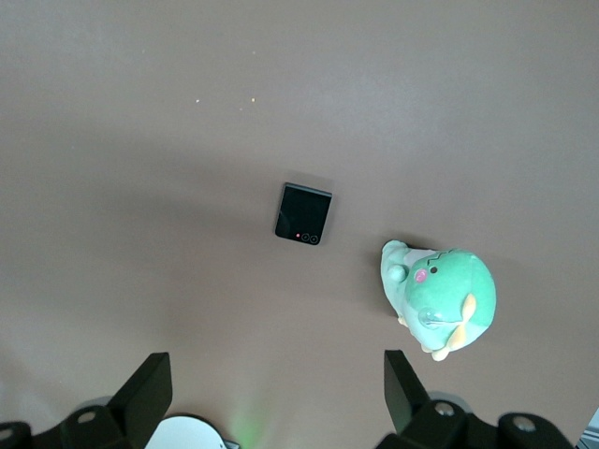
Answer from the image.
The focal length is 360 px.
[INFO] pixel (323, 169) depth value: 539 millimeters
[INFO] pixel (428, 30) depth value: 486 millimeters
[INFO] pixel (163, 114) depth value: 526 millimeters
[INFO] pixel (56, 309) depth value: 613 millimeters
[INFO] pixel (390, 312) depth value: 592 millimeters
